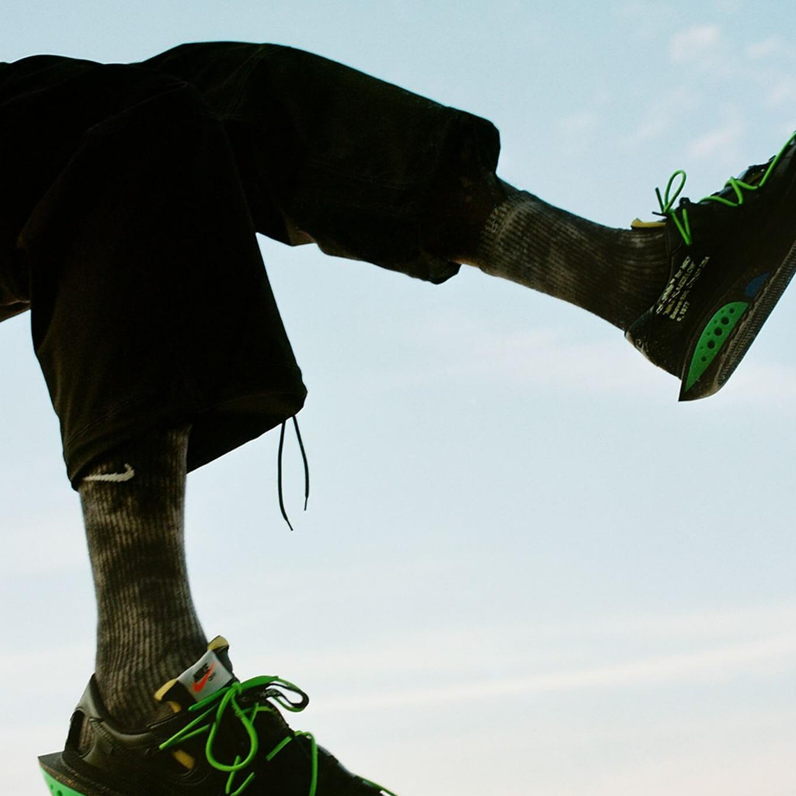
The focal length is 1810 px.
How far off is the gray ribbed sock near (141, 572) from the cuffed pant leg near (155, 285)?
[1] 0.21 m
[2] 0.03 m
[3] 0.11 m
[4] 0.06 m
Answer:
1
